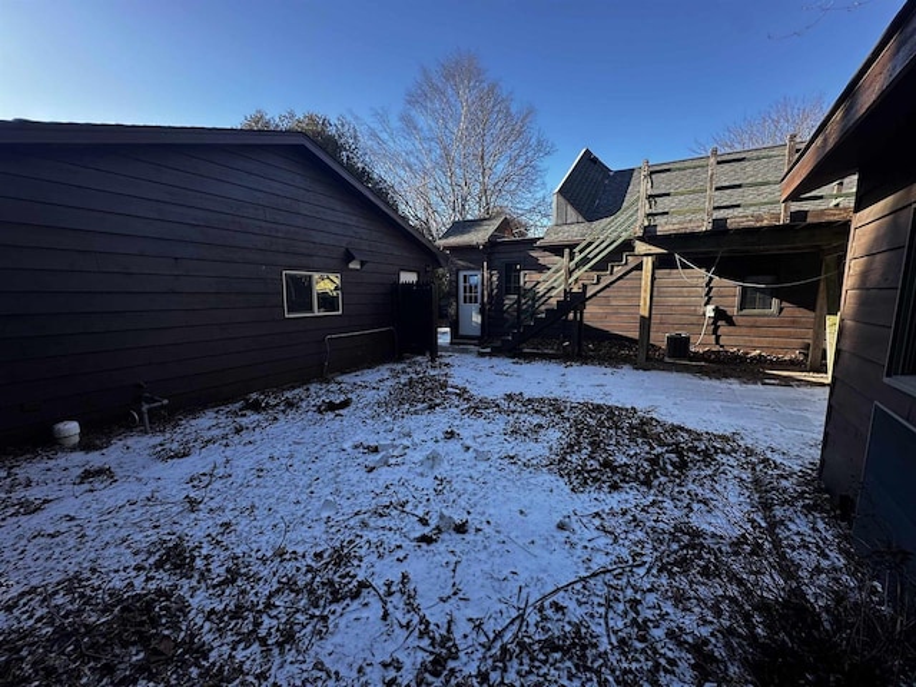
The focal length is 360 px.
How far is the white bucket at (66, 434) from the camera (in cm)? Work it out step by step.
Edges: (52, 433), (80, 433)
Actual span ~ 28.5 cm
Span in pixels = 80 - 52 = 28 px
Distance = focal length * actual span / span in pixels = 360 * 28.5 / 28 = 366.4 cm
